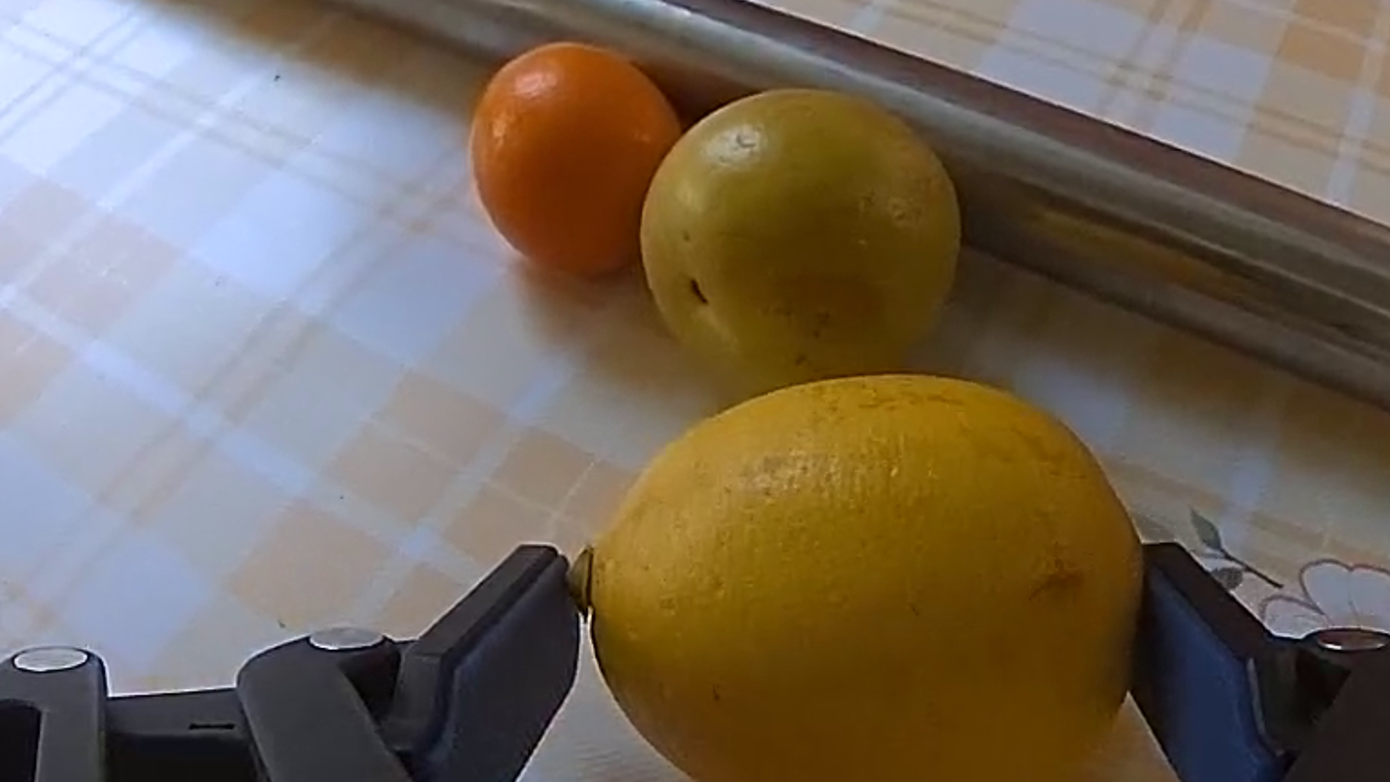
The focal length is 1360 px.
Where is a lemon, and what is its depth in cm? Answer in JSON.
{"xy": [866, 597], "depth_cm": 11.9}
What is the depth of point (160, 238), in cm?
23.1
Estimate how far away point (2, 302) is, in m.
0.218
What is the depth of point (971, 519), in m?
0.121
